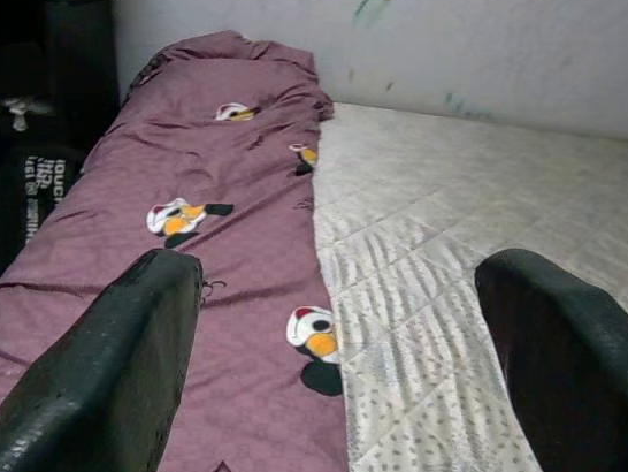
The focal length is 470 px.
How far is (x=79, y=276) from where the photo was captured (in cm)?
60.5

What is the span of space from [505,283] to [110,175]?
0.838 m

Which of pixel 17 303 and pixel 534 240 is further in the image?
pixel 534 240

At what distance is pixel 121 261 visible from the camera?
0.647 meters

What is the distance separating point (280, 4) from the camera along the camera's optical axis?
1239 mm

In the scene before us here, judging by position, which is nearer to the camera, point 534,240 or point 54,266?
point 54,266

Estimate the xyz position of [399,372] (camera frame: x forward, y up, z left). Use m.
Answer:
(0.576, -0.166, -0.104)

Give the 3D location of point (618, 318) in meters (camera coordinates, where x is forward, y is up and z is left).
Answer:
(0.070, -0.012, -0.045)

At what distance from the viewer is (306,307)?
24.27 inches

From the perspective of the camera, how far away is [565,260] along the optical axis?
2.730 feet

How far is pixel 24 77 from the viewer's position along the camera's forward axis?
38.49 inches

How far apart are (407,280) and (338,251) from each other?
118mm

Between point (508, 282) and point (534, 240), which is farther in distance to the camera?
point (534, 240)

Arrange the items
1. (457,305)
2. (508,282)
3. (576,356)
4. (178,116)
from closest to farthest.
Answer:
(576,356), (508,282), (457,305), (178,116)

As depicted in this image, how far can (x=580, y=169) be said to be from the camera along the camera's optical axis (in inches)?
47.47

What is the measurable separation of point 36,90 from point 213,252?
2.106 feet

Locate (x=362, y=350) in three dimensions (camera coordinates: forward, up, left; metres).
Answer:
(0.597, -0.145, -0.062)

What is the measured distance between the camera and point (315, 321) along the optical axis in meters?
0.601

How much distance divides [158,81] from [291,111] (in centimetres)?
32.4

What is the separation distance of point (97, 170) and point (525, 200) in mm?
855

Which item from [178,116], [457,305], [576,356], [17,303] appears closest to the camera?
[576,356]

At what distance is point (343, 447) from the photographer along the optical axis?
471 mm
